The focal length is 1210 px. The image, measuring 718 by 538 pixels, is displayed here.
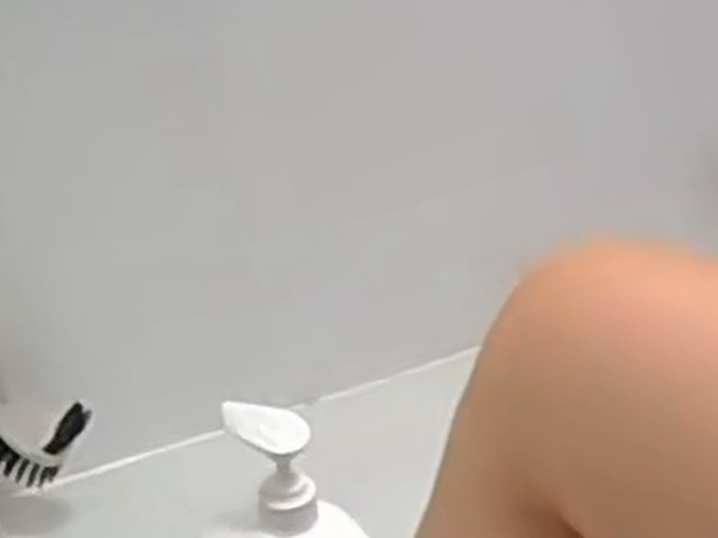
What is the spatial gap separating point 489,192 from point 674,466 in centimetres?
75.8

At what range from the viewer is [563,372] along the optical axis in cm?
50.7

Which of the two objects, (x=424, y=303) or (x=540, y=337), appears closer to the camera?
(x=540, y=337)

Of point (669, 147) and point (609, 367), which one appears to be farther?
point (669, 147)

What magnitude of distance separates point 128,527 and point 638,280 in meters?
0.785

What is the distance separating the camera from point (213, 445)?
120.7cm

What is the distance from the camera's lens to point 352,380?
49.86 inches

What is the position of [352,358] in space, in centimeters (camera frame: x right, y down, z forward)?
(-0.8, 9.5, 126.5)

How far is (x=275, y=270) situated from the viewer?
1.186m

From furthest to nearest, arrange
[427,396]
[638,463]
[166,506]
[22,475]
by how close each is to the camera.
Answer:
[427,396], [166,506], [22,475], [638,463]

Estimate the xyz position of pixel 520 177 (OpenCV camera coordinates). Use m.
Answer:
(0.161, -0.091, 1.226)

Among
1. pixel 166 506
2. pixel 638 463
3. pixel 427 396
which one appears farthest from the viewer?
pixel 427 396

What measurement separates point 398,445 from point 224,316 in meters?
0.251

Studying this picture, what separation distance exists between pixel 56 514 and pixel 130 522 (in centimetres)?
7.5

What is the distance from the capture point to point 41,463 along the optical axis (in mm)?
1017

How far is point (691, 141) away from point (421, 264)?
31.0cm

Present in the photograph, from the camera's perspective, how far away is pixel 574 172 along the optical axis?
1251 mm

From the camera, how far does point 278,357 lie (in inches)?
48.61

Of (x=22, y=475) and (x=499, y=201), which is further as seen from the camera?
(x=499, y=201)

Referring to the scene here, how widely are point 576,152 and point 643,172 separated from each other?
95 mm

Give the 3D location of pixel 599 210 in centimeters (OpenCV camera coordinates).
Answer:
(25.1, -6.1, 129.3)

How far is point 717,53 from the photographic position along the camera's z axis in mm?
1217

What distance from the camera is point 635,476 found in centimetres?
49.0
